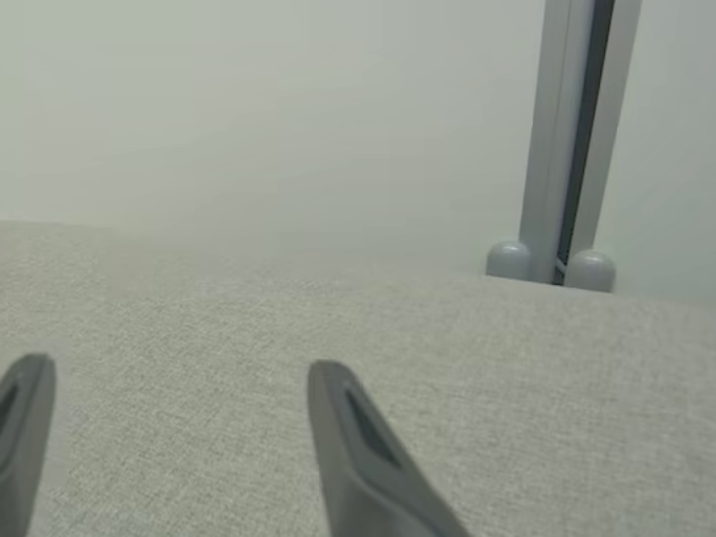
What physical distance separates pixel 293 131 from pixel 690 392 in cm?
52.3

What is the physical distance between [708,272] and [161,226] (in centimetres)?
60.5

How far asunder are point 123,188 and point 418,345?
66.1cm

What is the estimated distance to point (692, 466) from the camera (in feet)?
0.816

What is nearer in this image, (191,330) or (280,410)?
(280,410)

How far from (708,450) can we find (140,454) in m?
0.207

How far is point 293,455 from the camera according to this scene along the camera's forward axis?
0.244 meters

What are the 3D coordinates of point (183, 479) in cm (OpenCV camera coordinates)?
(-6.4, 7.9, 23.0)

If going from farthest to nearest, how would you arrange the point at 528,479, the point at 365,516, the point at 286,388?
the point at 286,388 > the point at 528,479 > the point at 365,516

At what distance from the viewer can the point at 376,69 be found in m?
0.667

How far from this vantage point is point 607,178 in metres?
0.646

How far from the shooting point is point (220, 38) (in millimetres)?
710

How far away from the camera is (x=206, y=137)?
774 mm

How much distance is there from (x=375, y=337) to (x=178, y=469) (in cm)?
12.5

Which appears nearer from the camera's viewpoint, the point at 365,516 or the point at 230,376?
the point at 365,516

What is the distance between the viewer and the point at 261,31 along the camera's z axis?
2.264 feet

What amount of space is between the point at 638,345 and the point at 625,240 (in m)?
0.358

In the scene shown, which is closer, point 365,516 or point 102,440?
point 365,516

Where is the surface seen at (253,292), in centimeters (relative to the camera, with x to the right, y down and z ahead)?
(-6.0, 1.3, 37.4)

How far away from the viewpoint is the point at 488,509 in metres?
0.224

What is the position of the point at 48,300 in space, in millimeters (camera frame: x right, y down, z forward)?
(-188, 17, 366)

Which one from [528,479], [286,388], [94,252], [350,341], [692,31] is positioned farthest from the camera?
[692,31]

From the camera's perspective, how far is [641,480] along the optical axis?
0.790ft
